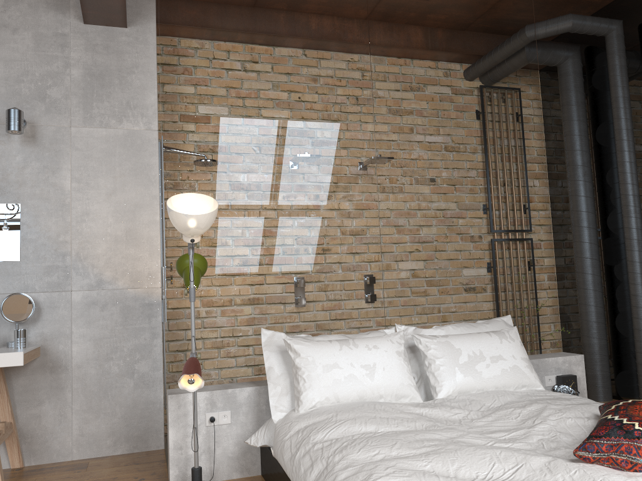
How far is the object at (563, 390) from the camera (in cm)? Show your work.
Edge pixels: (551, 388), (578, 392)
Real size ≈ 17.7 cm
Size in pixels = sqrt((578 - 551)^2 + (392 - 388)^2) = 27 px
Focal length ≈ 560 px
Depth = focal length * real size / size in pixels = 560 * 17.7 / 27 = 367.1 cm
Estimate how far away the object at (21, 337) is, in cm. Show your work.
Edge pixels: (19, 328), (20, 348)
Real size ≈ 12.2 cm
Size in pixels = sqrt((20 - 19)^2 + (348 - 328)^2) = 20 px
Depth = focal length * real size / size in pixels = 560 * 12.2 / 20 = 341.6 cm
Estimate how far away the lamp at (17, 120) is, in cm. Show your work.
Edge pixels: (16, 107), (16, 134)
Real size ≈ 17.2 cm
Size in pixels = 134 - 107 = 27 px
Depth = focal length * real size / size in pixels = 560 * 17.2 / 27 = 356.7 cm
